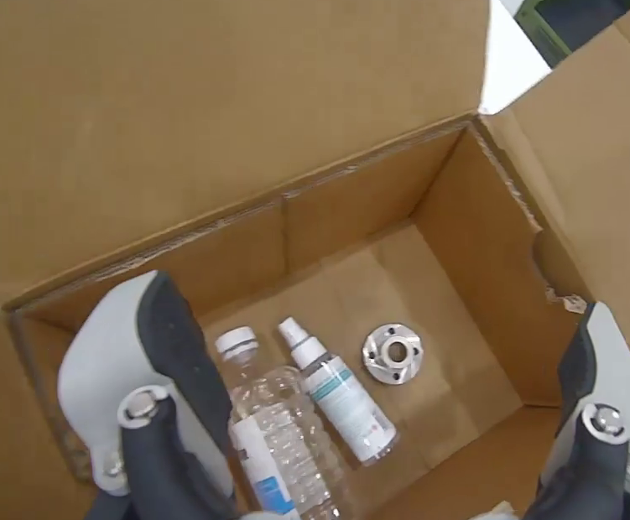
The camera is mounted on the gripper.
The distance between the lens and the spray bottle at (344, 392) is 12.4 inches.
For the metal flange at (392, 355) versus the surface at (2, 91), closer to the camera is the surface at (2, 91).
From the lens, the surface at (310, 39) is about 7.9 inches away.
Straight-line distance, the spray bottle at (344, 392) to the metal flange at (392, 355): 2.5 inches.
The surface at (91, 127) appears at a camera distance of 7.3 inches.
